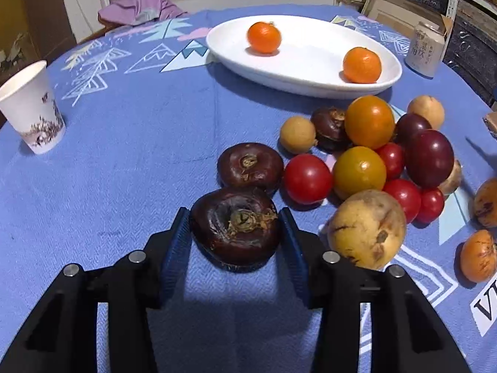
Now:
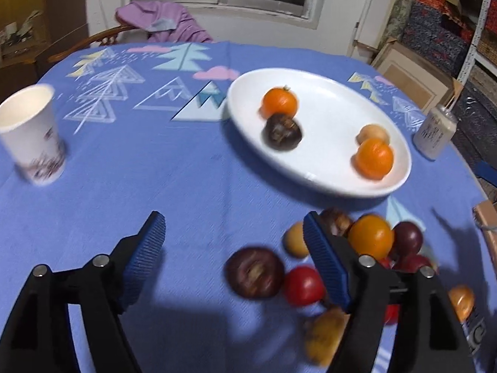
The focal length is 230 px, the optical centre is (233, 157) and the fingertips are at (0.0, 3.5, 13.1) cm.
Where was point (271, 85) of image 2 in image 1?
[252, 24]
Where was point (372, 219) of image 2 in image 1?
[366, 97]
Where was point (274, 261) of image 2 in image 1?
[267, 151]
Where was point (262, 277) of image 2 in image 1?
[257, 166]
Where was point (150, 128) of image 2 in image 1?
[140, 83]
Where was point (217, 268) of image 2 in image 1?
[213, 174]
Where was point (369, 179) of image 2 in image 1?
[360, 83]
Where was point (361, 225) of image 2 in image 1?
[354, 105]
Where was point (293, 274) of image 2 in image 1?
[293, 165]
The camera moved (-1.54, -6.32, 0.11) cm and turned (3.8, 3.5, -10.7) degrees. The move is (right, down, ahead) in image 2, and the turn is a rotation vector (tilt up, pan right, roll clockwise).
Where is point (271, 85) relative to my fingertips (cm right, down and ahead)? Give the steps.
Match in image 1: (252, 24)
Lens distortion: too large to triangulate
Estimated depth ≈ 33.6 cm
Right of the camera ≈ 5.9 cm
Down from the camera ≈ -10.9 cm
From the fingertips = (right, down, depth) - fingertips = (5.9, -10.9, 33.6) - (0.0, 3.5, 13.1) = (5.9, -14.4, 20.5) cm
Between the fingers? no
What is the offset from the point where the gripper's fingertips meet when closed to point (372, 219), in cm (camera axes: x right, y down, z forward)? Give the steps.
Match in image 1: (366, 97)
Lens distortion: too large to triangulate
Estimated depth ≈ 14.4 cm
Right of the camera ≈ 10.4 cm
Down from the camera ≈ 4.6 cm
From the fingertips = (right, down, depth) - fingertips = (10.4, 4.6, 14.4) - (0.0, 3.5, 13.1) = (10.4, 1.1, 1.3) cm
Between the fingers? no
